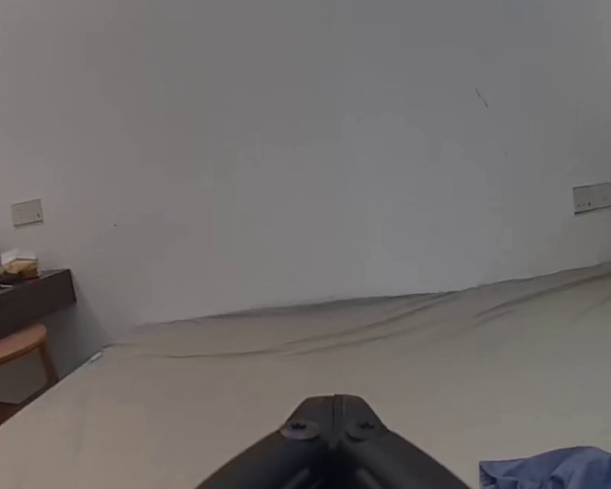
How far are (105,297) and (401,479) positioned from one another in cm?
170.3

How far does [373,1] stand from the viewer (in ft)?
4.223

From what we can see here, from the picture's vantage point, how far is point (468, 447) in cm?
60.3

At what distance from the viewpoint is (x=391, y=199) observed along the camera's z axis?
54.67 inches

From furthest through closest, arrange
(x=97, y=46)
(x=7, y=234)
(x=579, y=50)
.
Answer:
(x=7, y=234) → (x=97, y=46) → (x=579, y=50)

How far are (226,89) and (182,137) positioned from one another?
229mm

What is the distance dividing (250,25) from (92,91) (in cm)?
65.9

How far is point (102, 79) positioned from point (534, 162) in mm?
1617

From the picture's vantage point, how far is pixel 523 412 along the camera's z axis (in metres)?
0.655

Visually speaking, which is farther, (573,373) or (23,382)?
(23,382)

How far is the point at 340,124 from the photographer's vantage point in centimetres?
136.8

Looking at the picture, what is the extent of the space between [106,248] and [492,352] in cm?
136.5

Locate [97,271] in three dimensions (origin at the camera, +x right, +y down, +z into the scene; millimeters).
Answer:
(-814, 113, 1549)

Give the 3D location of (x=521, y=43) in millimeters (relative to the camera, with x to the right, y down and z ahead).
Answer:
(755, -700, 1253)

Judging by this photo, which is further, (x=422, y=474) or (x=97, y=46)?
(x=97, y=46)

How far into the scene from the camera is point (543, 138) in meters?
1.298

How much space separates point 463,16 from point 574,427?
1305mm

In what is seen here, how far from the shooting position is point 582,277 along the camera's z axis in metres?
1.235

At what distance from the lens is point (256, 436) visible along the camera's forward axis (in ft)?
2.446

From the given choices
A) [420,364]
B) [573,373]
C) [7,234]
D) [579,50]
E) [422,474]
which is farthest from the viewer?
[7,234]

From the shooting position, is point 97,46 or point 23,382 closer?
point 97,46

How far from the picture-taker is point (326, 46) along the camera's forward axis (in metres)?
1.330

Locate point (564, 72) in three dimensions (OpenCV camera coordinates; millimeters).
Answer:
(926, -609, 1250)
